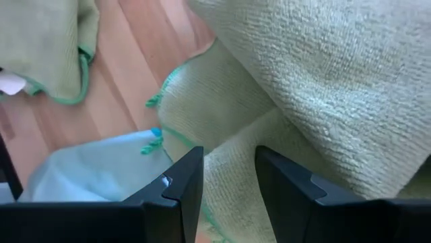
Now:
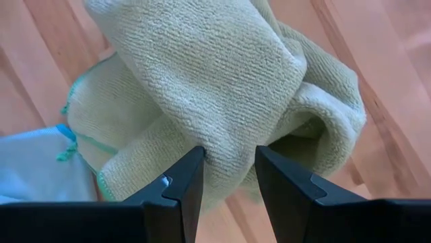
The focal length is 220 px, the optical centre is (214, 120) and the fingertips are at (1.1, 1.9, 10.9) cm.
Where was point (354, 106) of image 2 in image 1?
out of view
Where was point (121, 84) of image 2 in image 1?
[222, 78]
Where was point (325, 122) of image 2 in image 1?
out of view
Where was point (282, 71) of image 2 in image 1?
out of view
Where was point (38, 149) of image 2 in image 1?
[130, 150]
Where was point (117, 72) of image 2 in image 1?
[219, 66]
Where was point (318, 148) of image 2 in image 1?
out of view
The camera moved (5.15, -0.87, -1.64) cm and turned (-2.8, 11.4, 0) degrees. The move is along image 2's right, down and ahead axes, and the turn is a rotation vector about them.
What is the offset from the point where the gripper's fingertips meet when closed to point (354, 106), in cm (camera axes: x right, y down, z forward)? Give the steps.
Match in image 1: out of view, so can't triangulate
Depth by eye ≈ 13.2 cm
Right of the camera = (x - centre x) × depth / focal length = (354 - 214) × 13.2 / 220 = 8.4 cm
Down from the camera = (y - centre y) × depth / focal length = (106 - 120) × 13.2 / 220 = -0.8 cm
From the fingertips = (right, down, depth) - fingertips = (8.4, -0.8, 13.2) - (1.1, 1.9, 10.9) = (7.3, -2.7, 2.3) cm
Between the fingers? no
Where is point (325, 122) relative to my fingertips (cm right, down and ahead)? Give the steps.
Match in image 1: out of view, so can't triangulate
Depth by eye ≈ 12.5 cm
Right of the camera = (x - centre x) × depth / focal length = (325 - 214) × 12.5 / 220 = 6.3 cm
Down from the camera = (y - centre y) × depth / focal length = (122 - 120) × 12.5 / 220 = 0.1 cm
From the fingertips = (right, down, depth) - fingertips = (6.3, 0.1, 12.5) - (1.1, 1.9, 10.9) = (5.2, -1.8, 1.6) cm
Between the fingers? no
